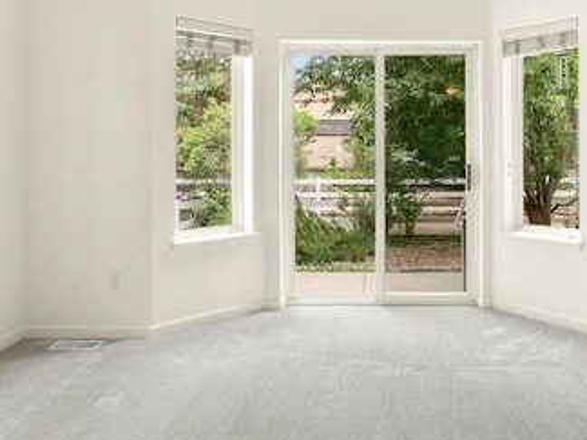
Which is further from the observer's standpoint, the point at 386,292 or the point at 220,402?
the point at 386,292

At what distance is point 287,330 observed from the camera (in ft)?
14.6

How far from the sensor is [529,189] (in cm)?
471

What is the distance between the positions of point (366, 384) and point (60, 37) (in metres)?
2.94

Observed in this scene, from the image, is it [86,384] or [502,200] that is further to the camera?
[502,200]

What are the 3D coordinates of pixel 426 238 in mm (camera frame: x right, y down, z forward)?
(1070, 141, 5044)

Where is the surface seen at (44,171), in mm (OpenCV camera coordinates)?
(-1596, -334, 4400)

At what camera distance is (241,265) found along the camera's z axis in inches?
193

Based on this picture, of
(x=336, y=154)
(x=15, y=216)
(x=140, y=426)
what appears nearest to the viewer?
(x=140, y=426)

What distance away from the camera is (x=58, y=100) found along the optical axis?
14.3 ft

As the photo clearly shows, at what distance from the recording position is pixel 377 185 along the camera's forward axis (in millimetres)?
5021

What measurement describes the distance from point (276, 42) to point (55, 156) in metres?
1.76

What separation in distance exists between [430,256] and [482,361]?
150 centimetres

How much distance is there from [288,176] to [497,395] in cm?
253

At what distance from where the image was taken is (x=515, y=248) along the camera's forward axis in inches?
184

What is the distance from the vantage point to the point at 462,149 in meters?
4.94

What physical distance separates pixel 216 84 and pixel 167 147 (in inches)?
26.1

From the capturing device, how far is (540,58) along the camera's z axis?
14.7ft

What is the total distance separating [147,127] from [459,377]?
2.52 m

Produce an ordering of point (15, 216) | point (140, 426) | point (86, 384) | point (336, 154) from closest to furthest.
point (140, 426) → point (86, 384) → point (15, 216) → point (336, 154)

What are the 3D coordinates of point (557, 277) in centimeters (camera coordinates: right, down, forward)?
(186, 41, 438)

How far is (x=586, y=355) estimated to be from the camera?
3701 millimetres
